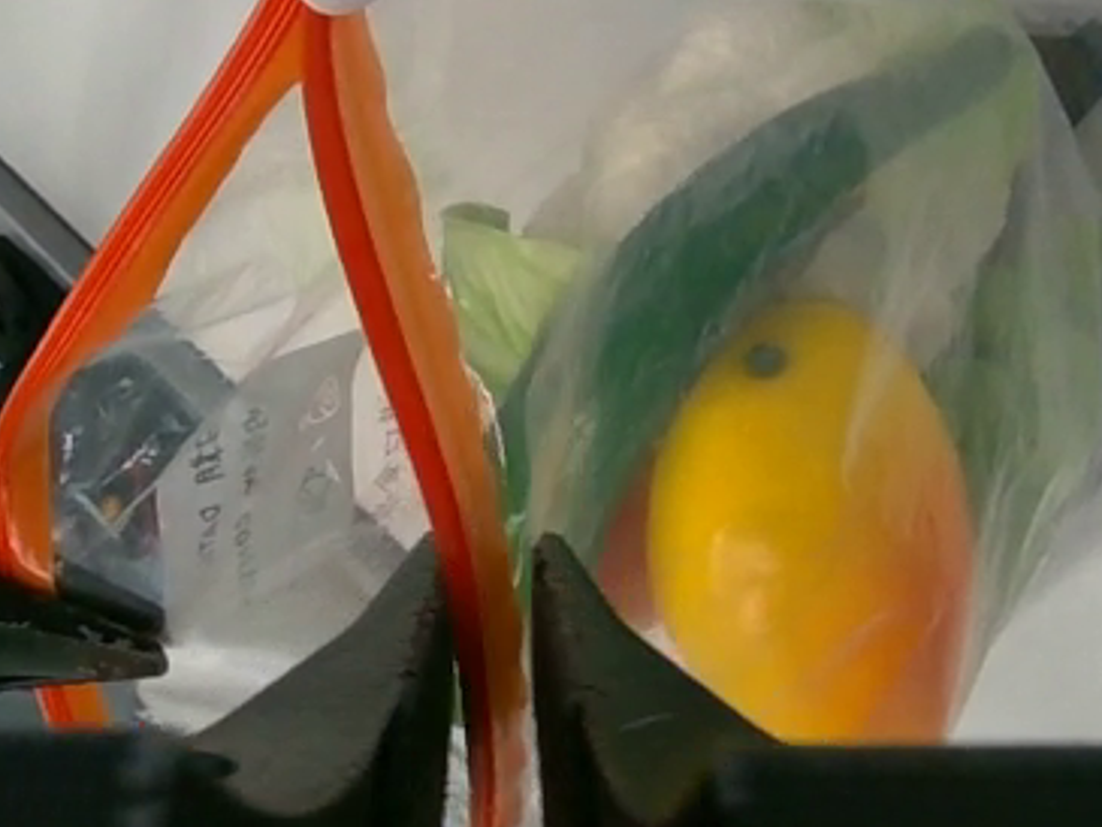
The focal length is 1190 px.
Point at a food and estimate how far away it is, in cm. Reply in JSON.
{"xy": [801, 514], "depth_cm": 20.0}
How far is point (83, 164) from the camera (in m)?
0.534
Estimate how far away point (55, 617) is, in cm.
20.6
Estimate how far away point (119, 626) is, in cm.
21.6
